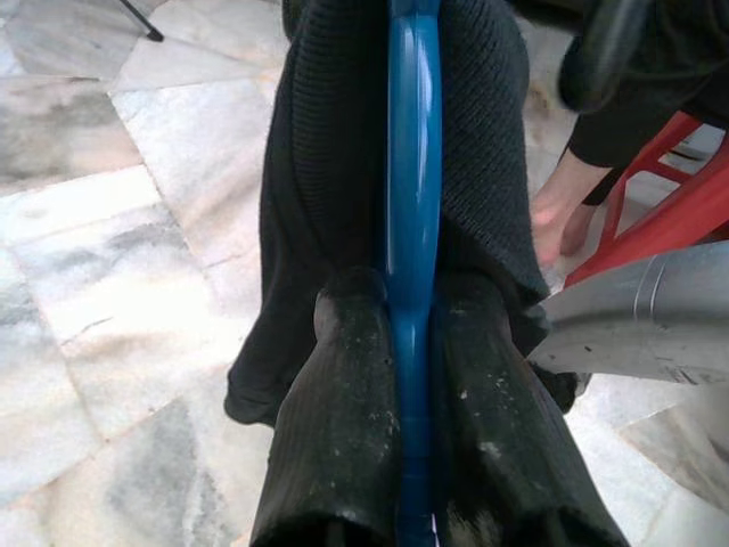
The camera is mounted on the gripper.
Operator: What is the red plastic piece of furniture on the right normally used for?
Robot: It looks like a stool or chair, which is normally used for sitting on.
Operator: Of the spot at pixel [164, 407] and the blue bar at [412, 228], which has the smaller depth?
Robot: blue bar at [412, 228]
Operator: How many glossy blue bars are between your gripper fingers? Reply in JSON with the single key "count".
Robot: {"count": 1}
Operator: What's the z-distance of the spot at pixel [398, 336] from the camera in mm? Roughly is fine.
Robot: 82
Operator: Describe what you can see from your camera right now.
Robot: My dark gripper fingers are closed around a long, glossy blue bar, with black ribbed fabric behind it. Below is a floor of pale, marbled stone tiles. On the right are a person's bare feet, part of a red plastic seat or stool, and a silvery grey tube.
